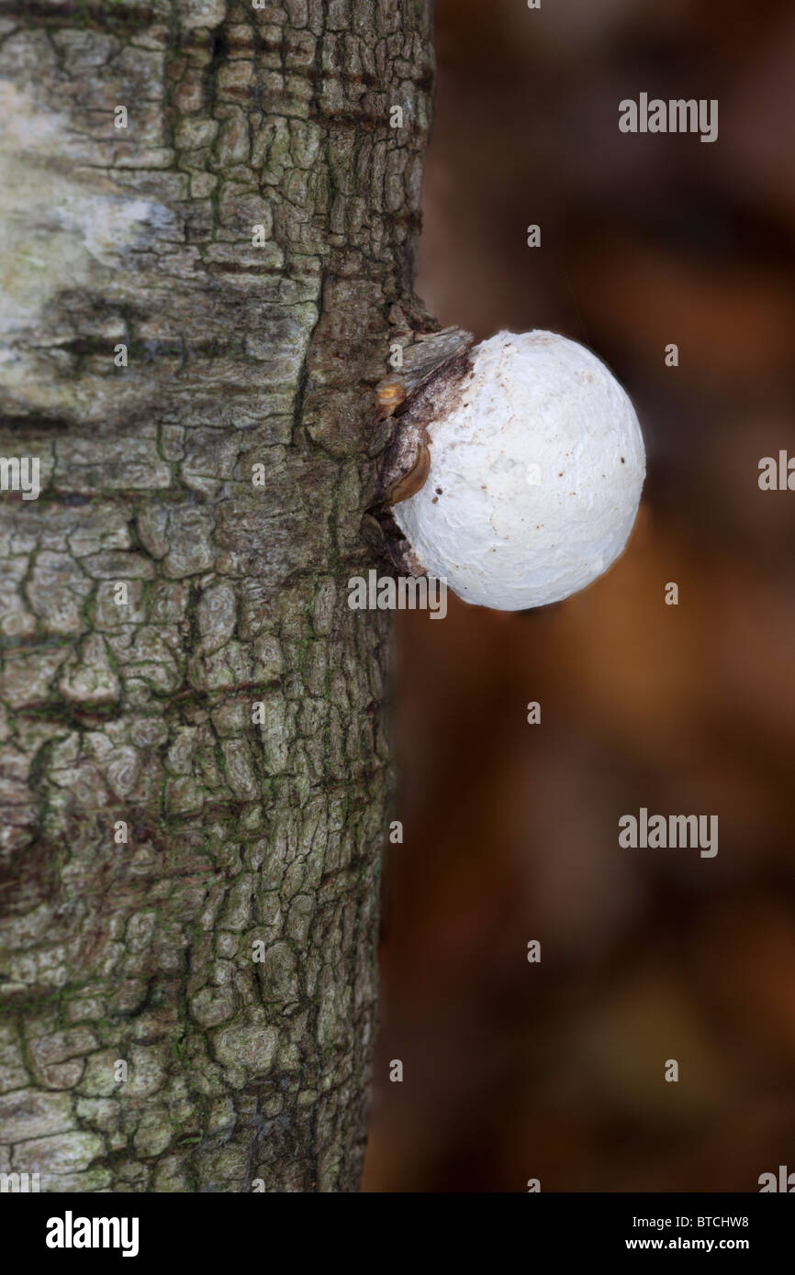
The actual distance between the fungus cap located at (529, 474) and the spot at pixel (491, 365) is close to 0.018 m.
Taking depth into account, the spot at pixel (14, 379) and the spot at pixel (171, 659) are 0.044 m apart.
The photo places the fungus cap at a depth of 0.246 m.
